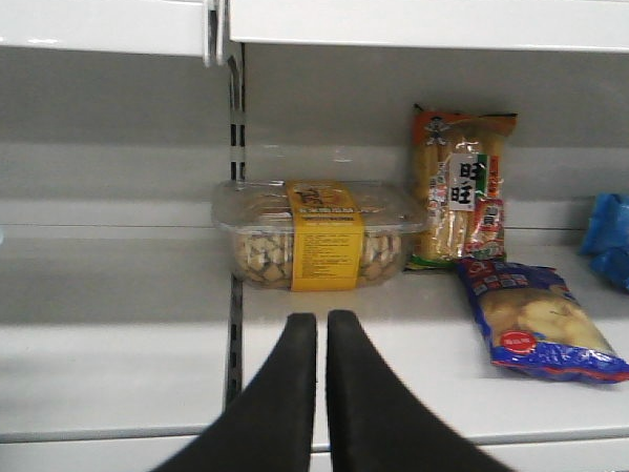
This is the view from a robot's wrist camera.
Question: Say whether the spot at (423, 445) is located less than 0.1 meters from the camera that shot this. (yes/no)
Answer: yes

Question: What is the distance between the camera and the spot at (497, 208)?
Answer: 0.640 meters

Question: Along the viewing direction, how far away is the spot at (227, 179)?
Answer: 0.670 meters

Question: What's the distance from my viewpoint to the spot at (143, 233)?
Answer: 0.687 meters

